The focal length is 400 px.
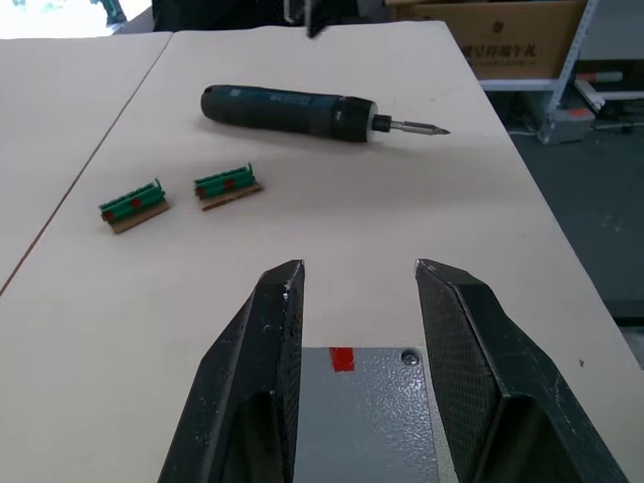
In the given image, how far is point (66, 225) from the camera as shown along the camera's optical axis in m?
0.305

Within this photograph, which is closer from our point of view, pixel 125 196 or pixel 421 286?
pixel 421 286

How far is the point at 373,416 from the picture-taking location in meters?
0.151

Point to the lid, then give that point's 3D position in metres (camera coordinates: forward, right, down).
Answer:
(368,413), at (0.152, 0.018, 0.067)

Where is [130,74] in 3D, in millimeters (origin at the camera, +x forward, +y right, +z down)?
(504, -248, -214)

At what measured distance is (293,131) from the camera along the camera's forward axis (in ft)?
1.229

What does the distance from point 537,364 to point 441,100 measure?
0.410 meters

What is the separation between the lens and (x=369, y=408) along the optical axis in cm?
15.3

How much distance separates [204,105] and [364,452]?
35.0 cm

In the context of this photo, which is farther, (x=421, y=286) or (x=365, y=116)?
(x=365, y=116)

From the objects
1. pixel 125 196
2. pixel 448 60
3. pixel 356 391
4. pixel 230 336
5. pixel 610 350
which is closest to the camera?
pixel 230 336

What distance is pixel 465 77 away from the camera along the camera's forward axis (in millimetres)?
460

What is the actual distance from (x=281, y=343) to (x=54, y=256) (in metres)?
0.289

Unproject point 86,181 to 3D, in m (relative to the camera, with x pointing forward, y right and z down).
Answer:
(0.343, -0.208, -0.052)

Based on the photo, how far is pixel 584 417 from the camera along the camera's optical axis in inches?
2.22

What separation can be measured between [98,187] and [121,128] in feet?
0.332

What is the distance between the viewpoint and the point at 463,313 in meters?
0.071

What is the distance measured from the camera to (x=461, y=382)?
7.0 centimetres
